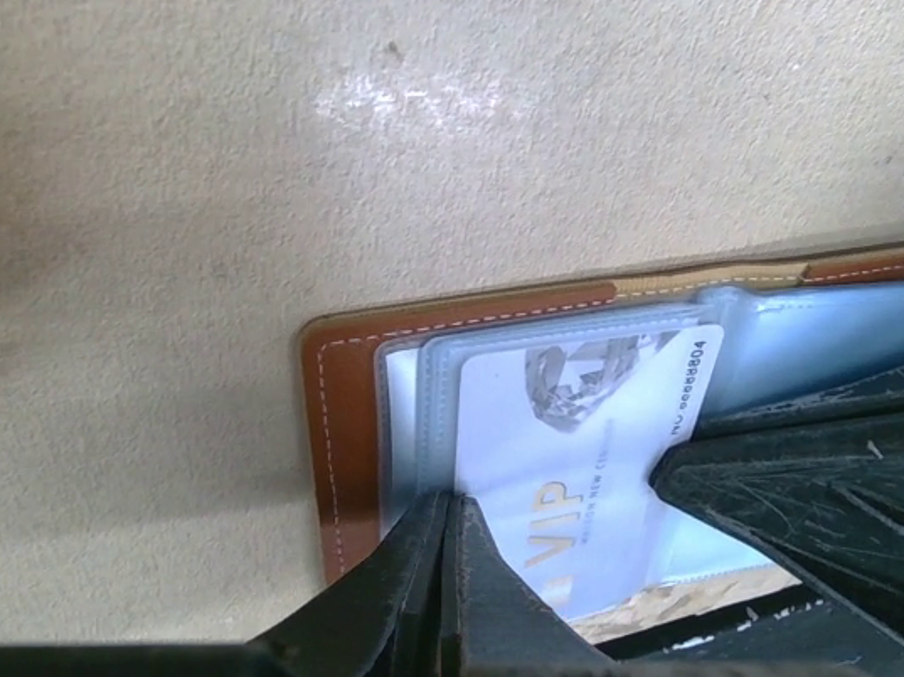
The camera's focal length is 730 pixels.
* **side shift to align with the white VIP card at <568, 467>:** Right 26 mm.
* **approach-axis distance from the gripper tips to the white VIP card at <568, 467>:** 9 mm.
